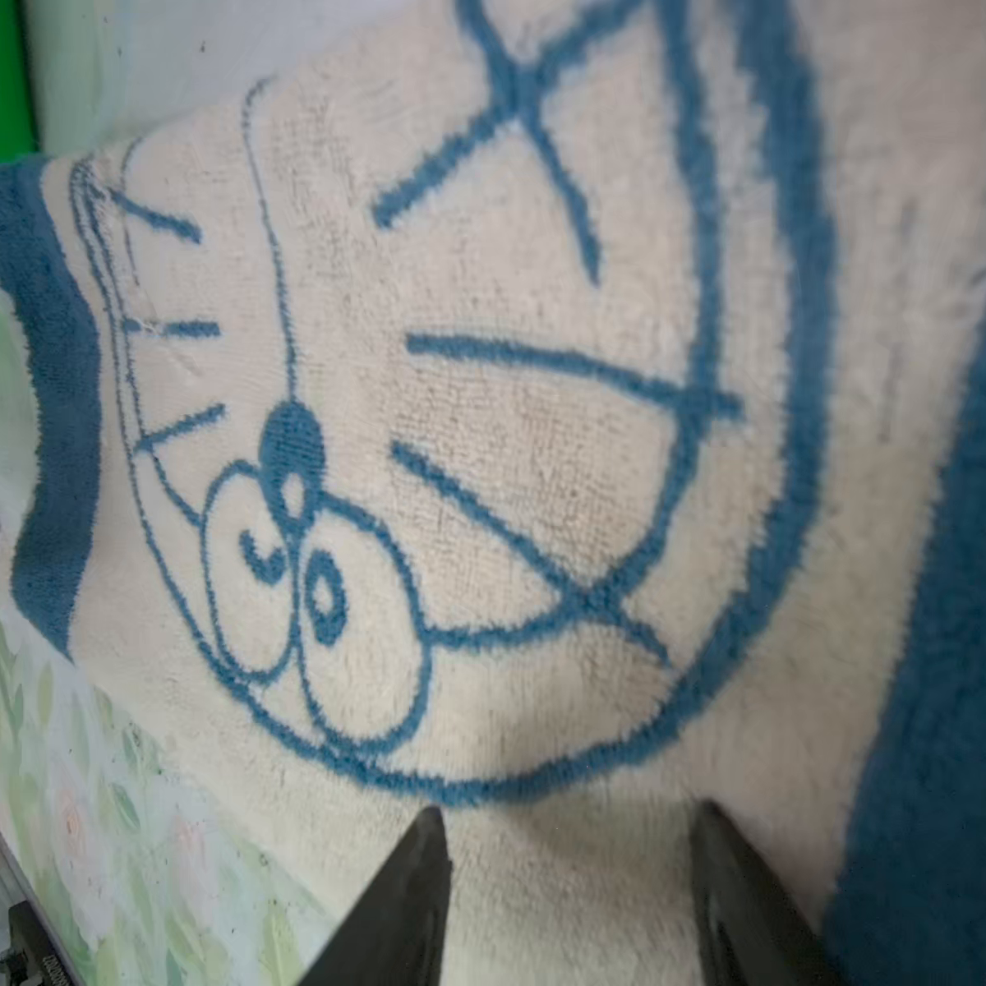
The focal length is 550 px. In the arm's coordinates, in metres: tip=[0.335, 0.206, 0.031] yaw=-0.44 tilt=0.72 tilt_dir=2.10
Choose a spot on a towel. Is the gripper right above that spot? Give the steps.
Towel: at (682, 402)
Going straight down, the gripper lands at: (586, 817)
Offset right in the picture ≈ 0.020 m
Offset up in the picture ≈ 0.067 m
Picture right, in the arm's axes = (cos(yaw), sin(yaw)) = (cos(-0.44), sin(-0.44)) = (0.905, -0.426)
Picture up, in the arm's axes = (-sin(yaw), cos(yaw)) = (0.426, 0.905)
Move = offset right · picture right + offset up · picture up = 0.020 · (0.905, -0.426) + 0.067 · (0.426, 0.905) = (0.047, 0.052) m
New position = tip + move = (0.335, 0.206) + (0.047, 0.052) = (0.382, 0.258) m
Length of the move = √(0.047² + 0.052²) = 0.070 m
Lined up (within 0.02 m)? 0.070 ≥ 0.02, so no
